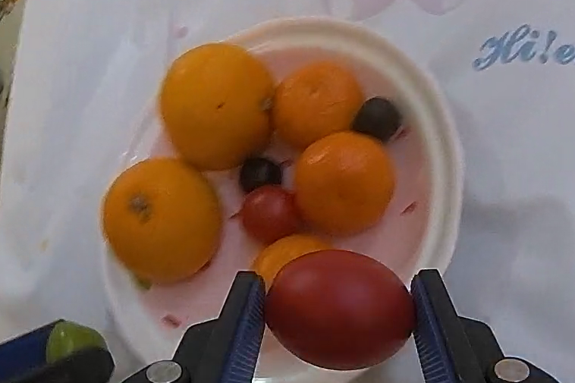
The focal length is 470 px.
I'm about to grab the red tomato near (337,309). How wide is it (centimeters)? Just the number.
3.8
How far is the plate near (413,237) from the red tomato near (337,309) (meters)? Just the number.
0.087
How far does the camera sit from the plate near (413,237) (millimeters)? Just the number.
195
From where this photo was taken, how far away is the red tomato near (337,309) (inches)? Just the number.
4.5
